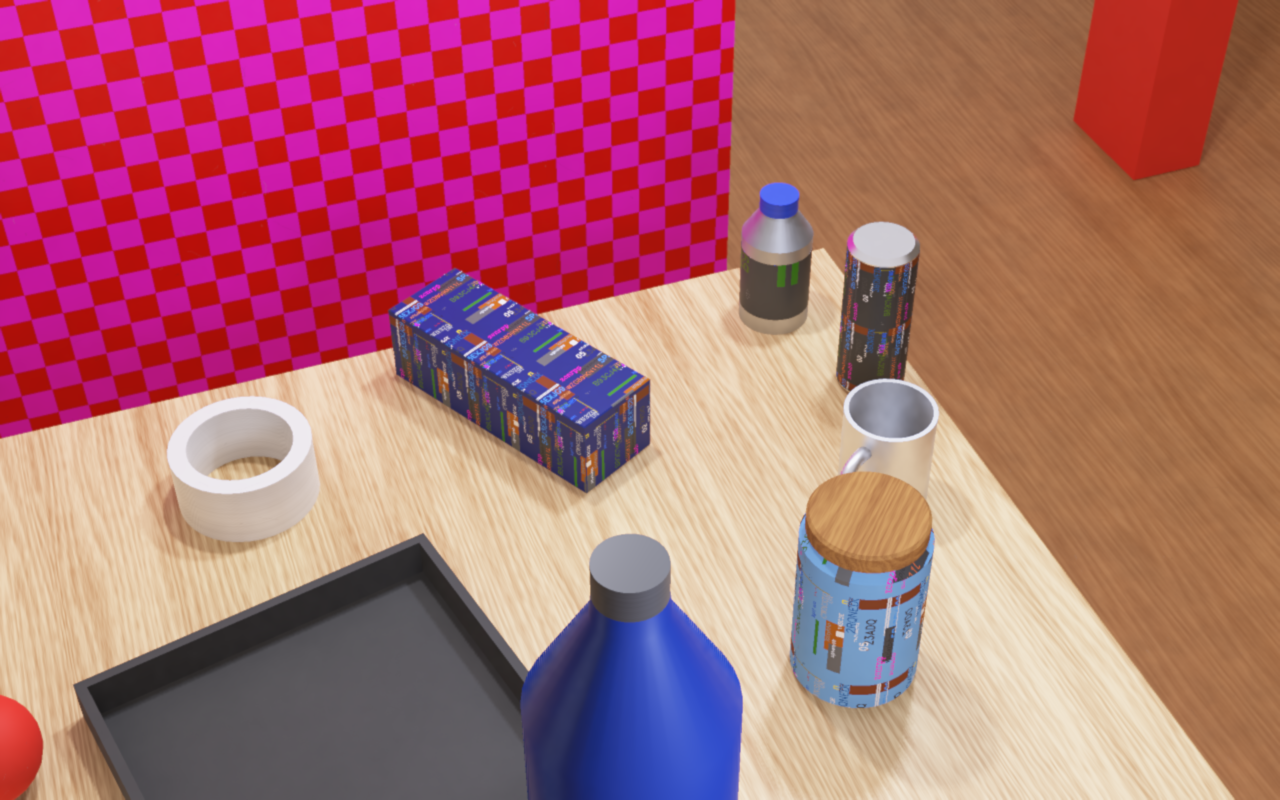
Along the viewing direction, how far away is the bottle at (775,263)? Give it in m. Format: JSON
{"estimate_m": 1.40}
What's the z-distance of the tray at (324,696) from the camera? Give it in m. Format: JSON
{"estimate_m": 1.16}
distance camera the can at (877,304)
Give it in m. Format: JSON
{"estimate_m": 1.32}
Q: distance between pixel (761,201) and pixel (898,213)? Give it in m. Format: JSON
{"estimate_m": 1.29}
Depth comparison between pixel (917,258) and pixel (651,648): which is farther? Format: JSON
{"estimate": "pixel (917,258)"}
